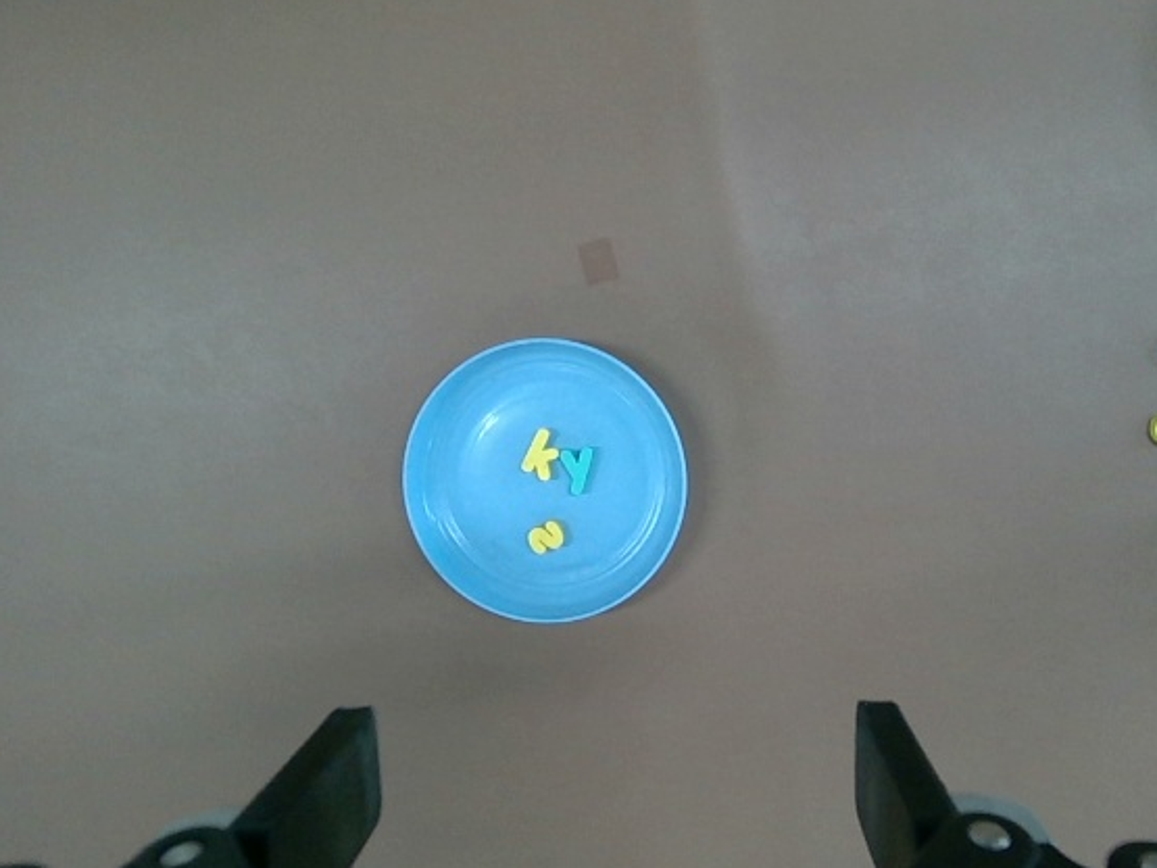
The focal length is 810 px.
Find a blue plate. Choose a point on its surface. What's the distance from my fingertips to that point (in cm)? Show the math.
Where the fingertips would meet: pixel (620, 719), depth ≈ 16.4 cm
Blue plate: pixel (478, 508), depth ≈ 57.8 cm
Ahead = object depth - fingertip depth = 57.8 - 16.4 = 41.4 cm
Right of the fingertips ≈ -12.8 cm
Down from the fingertips ≈ 0.5 cm
Distance = sqrt(ahead^2 + right^2 + down^2) = sqrt(41.4^2 + (-12.8)^2 + 0.5^2) = 43.3 cm
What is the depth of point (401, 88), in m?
0.572
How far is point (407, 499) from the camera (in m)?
0.560
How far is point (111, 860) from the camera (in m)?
0.612
